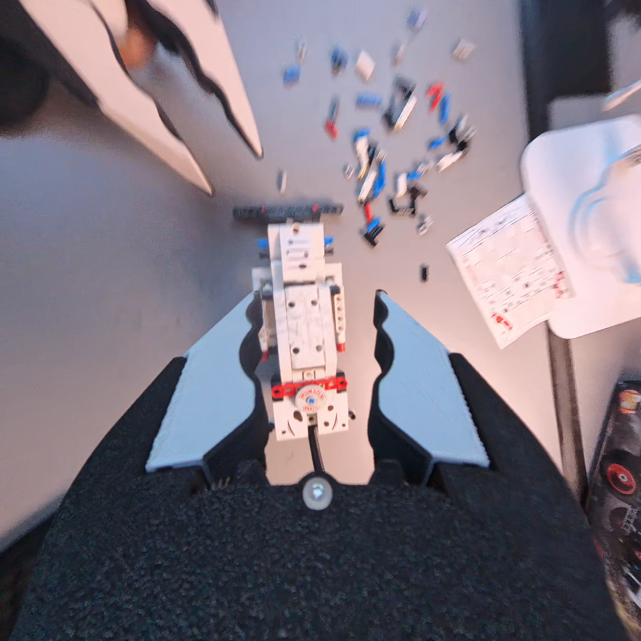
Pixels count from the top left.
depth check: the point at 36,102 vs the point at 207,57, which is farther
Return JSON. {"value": "point at 36,102"}
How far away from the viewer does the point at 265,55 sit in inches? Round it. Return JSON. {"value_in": 10}
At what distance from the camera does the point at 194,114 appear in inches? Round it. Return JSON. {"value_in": 10}
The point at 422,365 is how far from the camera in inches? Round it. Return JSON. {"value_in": 3}
